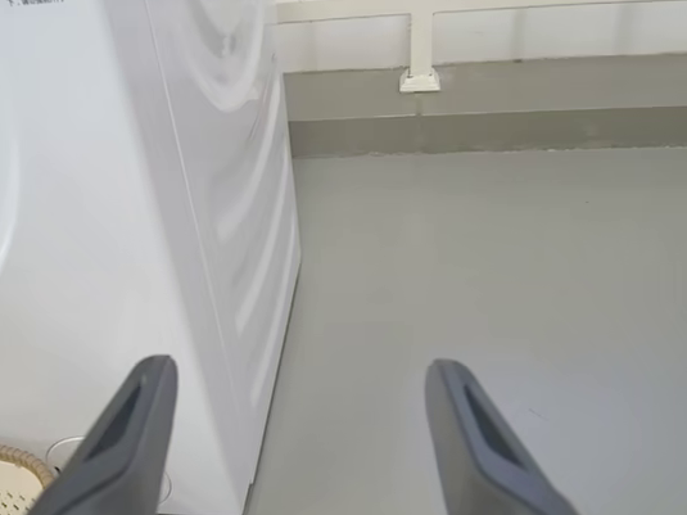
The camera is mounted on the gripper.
### What distance is pixel (484, 247) from the camera at?
[A] 86.7 centimetres
[B] 160.1 centimetres
[C] 47.0 centimetres
[D] 25.4 centimetres
[A]

### Guess how far pixel (683, 469) is from the lens.
[A] 56.9 centimetres
[B] 118.1 centimetres
[C] 27.5 centimetres
[D] 244.8 centimetres
[A]

### what is distance of pixel (555, 328) to the camera
[A] 219.9 centimetres
[B] 41.8 centimetres
[C] 126.5 centimetres
[D] 72.8 centimetres
[D]

